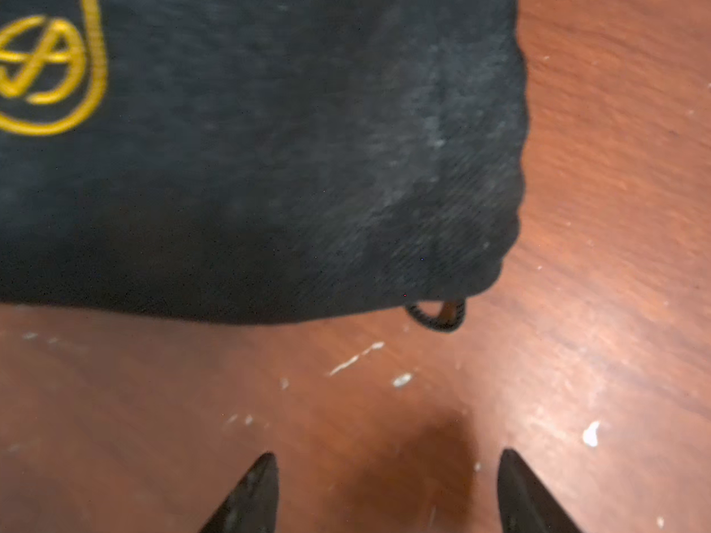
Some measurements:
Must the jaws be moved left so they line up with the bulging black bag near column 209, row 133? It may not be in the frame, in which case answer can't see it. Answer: yes
